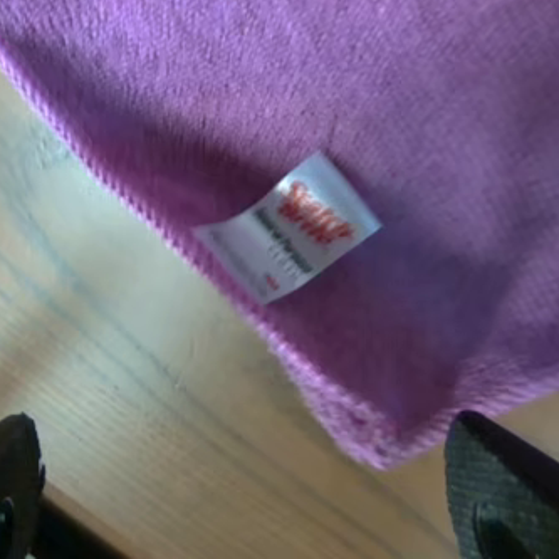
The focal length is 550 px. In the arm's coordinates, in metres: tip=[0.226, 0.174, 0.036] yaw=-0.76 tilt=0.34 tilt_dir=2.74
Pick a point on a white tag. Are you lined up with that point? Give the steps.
White tag: at (279, 242)
Where the gripper would land: (301, 292)
Offset right in the image ≈ -0.003 m
Offset up in the image ≈ 0.022 m
Image right, in the arm's axes = (cos(yaw), sin(yaw)) = (cos(-0.76), sin(-0.76)) = (0.725, -0.689)
Image up, in the arm's axes = (-sin(yaw), cos(yaw)) = (0.689, 0.725)
Move = offset right * image right + offset up * image up = -0.003 * (0.725, -0.689) + 0.022 * (0.689, 0.725) = (0.013, 0.018) m
Goal = tip + move = (0.226, 0.174) + (0.013, 0.018) = (0.239, 0.192) m
Length of the move = sqrt(0.013^2 + 0.018^2) = 0.022 m
Lined up (within 0.02 m)? 0.022 >= 0.02, so no
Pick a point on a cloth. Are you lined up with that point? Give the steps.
Cloth: at (529, 94)
Where the gripper would land: (301, 292)
Offset right in the image ≈ 0.039 m
Offset up in the image ≈ 0.053 m
Image right, in the arm's axes = (cos(yaw), sin(yaw)) = (cos(-0.76), sin(-0.76)) = (0.725, -0.689)
Image up, in the arm's axes = (-sin(yaw), cos(yaw)) = (0.689, 0.725)
Move = offset right * image right + offset up * image up = 0.039 * (0.725, -0.689) + 0.053 * (0.689, 0.725) = (0.065, 0.012) m
Goal = tip + move = (0.226, 0.174) + (0.065, 0.012) = (0.291, 0.186) m
Length of the move = sqrt(0.065^2 + 0.012^2) = 0.066 m
Lined up (within 0.02 m)? 0.066 >= 0.02, so no
